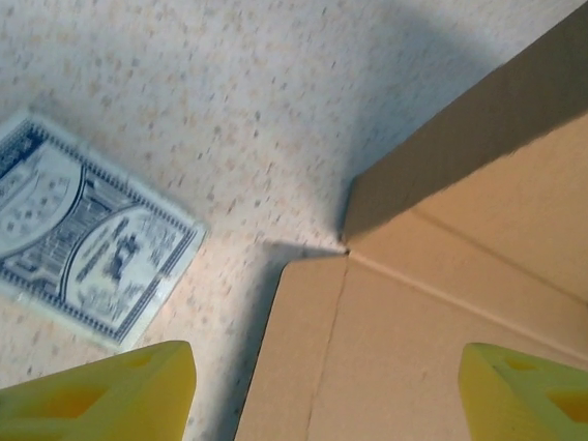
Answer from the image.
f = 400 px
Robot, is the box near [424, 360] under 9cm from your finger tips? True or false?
False
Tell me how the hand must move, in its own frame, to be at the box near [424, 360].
Right 2.5in / down 5.0in / forward 4.7in
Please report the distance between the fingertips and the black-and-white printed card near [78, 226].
Approximately 4.8in
